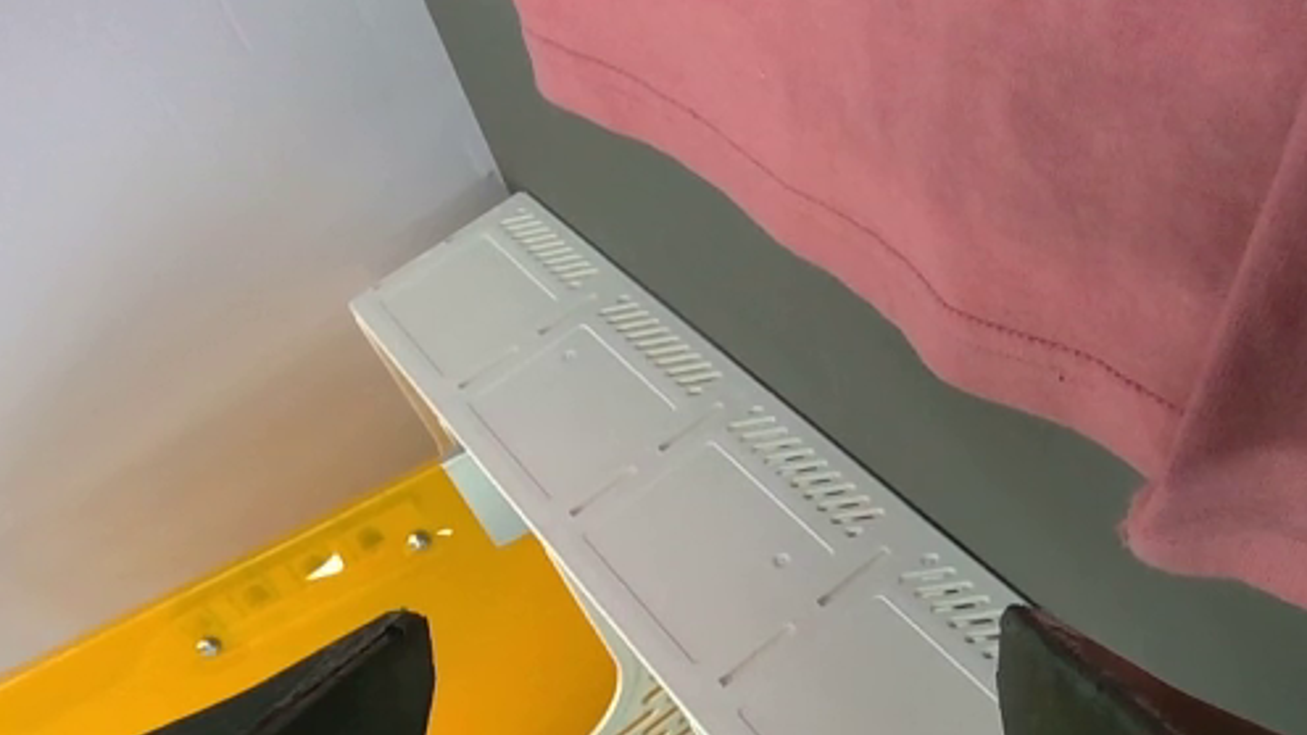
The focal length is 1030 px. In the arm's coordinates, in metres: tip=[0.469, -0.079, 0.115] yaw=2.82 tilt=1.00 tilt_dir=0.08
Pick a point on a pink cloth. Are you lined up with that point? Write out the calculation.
Pink cloth: at (1168, 143)
Where the gripper would land if lowered vertically: (1149, 327)
Error right in the picture ≈ -0.013 m
Error up in the picture ≈ 0.032 m
Picture right, in the arm's axes = (cos(yaw), sin(yaw)) = (cos(2.82), sin(2.82)) = (-0.949, 0.316)
Picture up, in the arm's axes = (-sin(yaw), cos(yaw)) = (-0.316, -0.949)
Move = error right × picture right + error up × picture up = -0.013 × (-0.949, 0.316) + 0.032 × (-0.316, -0.949) = (0.002, -0.034) m
New position = tip + move = (0.469, -0.079) + (0.002, -0.034) = (0.471, -0.113) m
Length of the move = √(0.002² + (-0.034)²) = 0.034 m
Lined up (within 0.02 m)? 0.034 ≥ 0.02, so no
